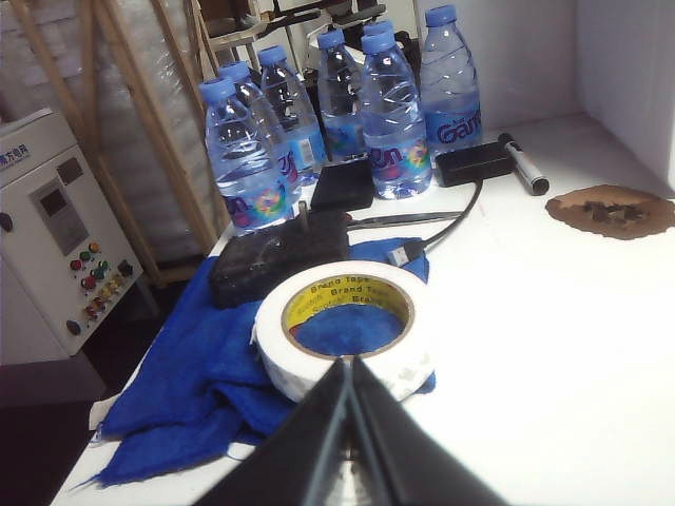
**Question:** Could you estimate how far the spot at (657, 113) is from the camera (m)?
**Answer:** 0.419 metres.

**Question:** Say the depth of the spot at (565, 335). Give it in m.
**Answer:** 0.311 metres.

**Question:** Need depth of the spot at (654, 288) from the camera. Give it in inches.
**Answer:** 12.9 inches.

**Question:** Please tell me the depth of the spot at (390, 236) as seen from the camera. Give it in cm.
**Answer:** 47.0 centimetres.

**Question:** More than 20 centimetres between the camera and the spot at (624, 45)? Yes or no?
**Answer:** Yes.

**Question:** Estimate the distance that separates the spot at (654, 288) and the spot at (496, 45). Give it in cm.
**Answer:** 40.1 centimetres.

